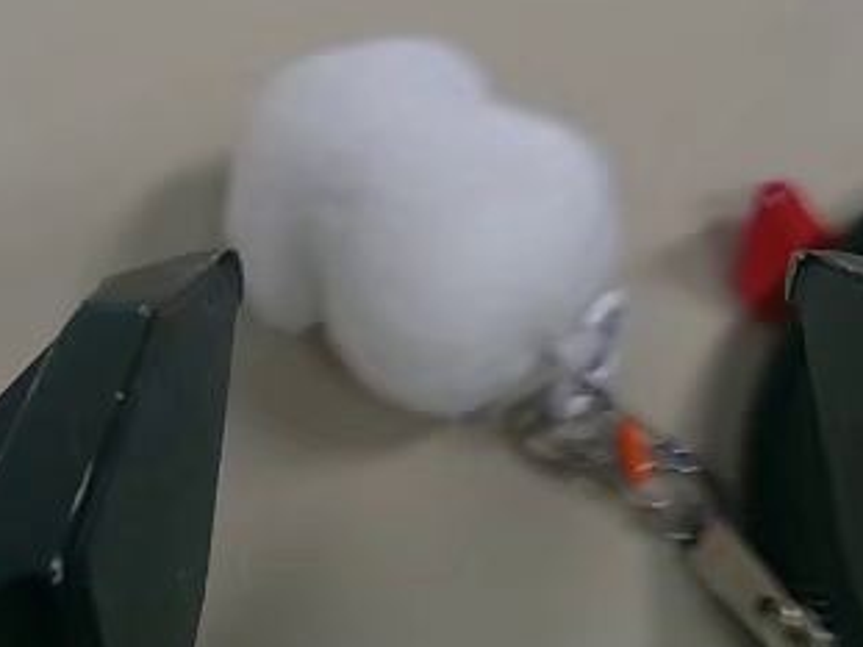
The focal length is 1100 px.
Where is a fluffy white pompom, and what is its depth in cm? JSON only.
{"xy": [414, 215], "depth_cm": 15.6}
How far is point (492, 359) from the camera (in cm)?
16.0
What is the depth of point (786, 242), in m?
0.187
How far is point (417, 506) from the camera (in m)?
0.154
